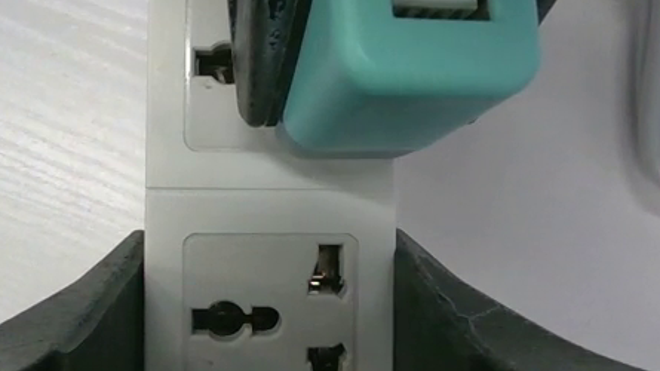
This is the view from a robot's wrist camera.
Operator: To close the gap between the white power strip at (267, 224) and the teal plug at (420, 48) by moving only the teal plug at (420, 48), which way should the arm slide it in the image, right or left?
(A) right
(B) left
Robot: (B)
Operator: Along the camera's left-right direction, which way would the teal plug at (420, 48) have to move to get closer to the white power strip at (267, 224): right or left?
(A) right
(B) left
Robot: (B)
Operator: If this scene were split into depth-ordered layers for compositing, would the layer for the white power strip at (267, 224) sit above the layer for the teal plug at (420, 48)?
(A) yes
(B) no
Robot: (B)
